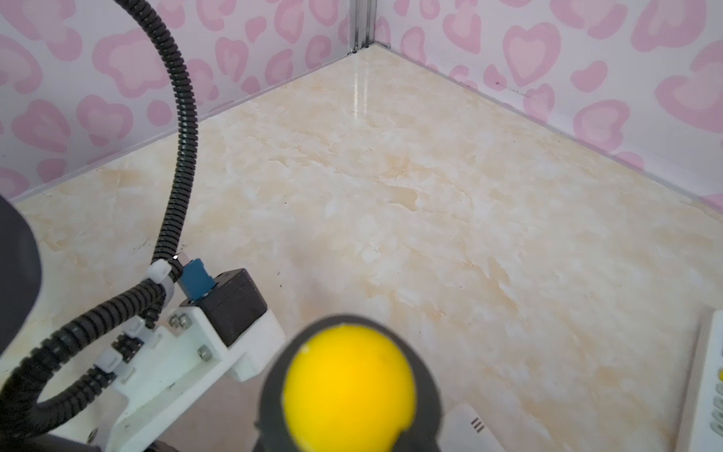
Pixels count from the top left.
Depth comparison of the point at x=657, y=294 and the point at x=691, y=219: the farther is the point at x=691, y=219.
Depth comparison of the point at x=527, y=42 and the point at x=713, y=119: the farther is the point at x=527, y=42.
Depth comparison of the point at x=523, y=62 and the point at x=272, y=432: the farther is the point at x=523, y=62.
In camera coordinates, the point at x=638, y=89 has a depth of 39.4 cm.
